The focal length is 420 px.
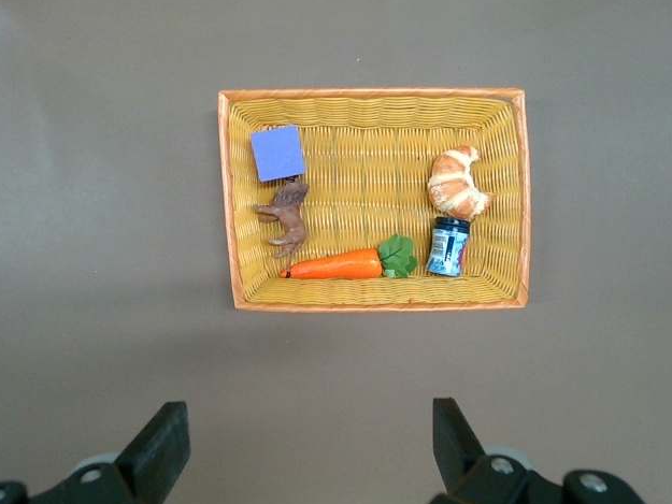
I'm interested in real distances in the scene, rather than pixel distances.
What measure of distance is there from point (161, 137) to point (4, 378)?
42.5 centimetres

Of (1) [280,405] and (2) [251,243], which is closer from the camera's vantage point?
(2) [251,243]

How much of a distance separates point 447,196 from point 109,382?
55.5cm

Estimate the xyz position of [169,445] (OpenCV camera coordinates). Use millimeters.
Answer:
(-53, 62, 133)

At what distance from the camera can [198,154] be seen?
59.2cm

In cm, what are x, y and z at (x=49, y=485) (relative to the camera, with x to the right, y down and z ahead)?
(-42.7, 34.9, 61.9)

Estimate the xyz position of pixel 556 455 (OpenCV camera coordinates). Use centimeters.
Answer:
(33.4, 30.8, 61.8)

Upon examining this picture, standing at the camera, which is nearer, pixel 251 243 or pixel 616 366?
pixel 251 243

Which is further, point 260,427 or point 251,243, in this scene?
point 260,427

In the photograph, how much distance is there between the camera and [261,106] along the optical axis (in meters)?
0.535

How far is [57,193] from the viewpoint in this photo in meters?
0.596

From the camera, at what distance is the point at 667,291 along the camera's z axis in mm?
602

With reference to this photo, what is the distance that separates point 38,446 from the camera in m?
0.617

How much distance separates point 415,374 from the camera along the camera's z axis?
2.001 feet

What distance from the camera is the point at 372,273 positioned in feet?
1.901

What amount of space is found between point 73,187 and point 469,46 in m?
0.597

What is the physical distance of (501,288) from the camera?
22.72 inches

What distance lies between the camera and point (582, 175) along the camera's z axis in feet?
1.945

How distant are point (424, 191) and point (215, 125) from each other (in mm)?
310

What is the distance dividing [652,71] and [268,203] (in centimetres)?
57.6

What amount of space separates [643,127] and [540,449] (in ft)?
1.631
